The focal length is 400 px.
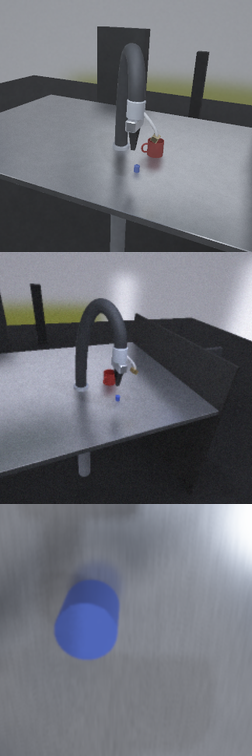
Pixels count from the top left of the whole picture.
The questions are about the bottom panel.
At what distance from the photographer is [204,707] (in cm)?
21.2

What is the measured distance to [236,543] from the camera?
17.4cm

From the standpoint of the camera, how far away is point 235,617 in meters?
0.189

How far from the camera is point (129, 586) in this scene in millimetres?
183

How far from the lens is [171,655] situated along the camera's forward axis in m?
0.199
